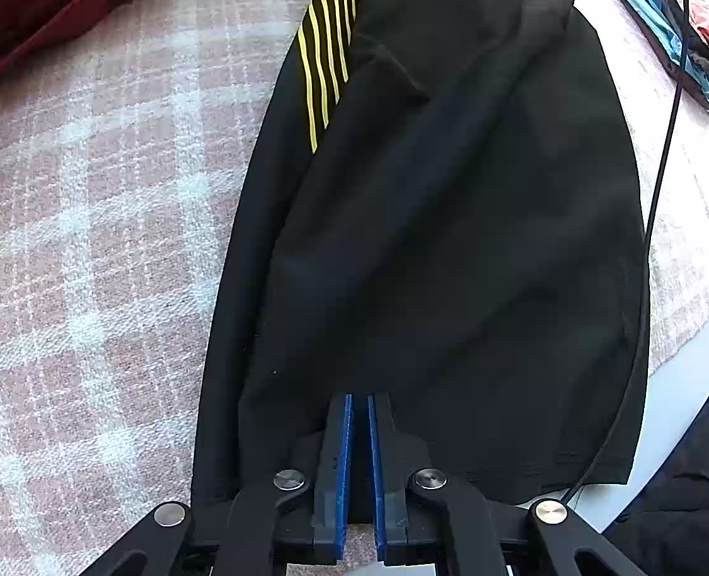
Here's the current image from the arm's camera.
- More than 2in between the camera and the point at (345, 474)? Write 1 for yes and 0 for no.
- 1
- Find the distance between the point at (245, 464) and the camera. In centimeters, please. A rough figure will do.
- 11cm
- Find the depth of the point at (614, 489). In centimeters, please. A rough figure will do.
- 17cm
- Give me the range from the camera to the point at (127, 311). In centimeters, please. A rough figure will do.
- 11cm
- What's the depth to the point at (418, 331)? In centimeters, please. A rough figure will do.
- 13cm
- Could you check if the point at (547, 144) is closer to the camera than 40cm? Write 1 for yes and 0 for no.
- 1
